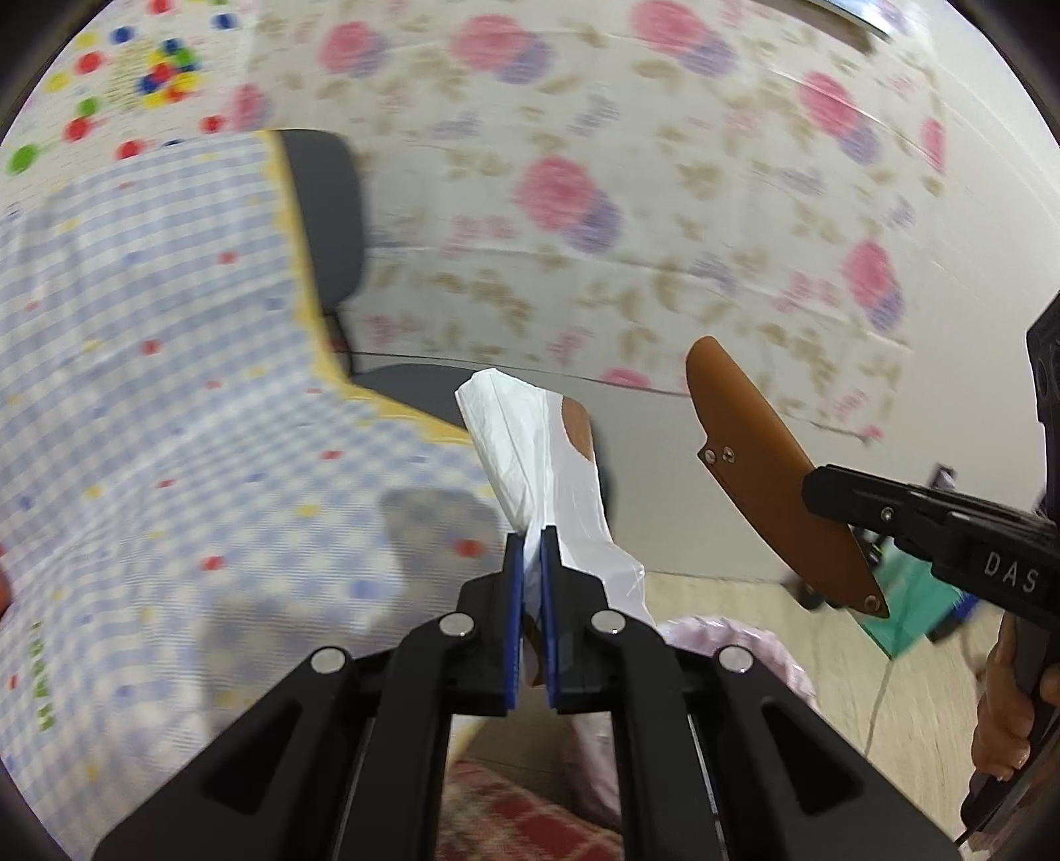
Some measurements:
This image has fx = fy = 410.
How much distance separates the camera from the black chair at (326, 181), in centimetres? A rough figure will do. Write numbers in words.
forty centimetres
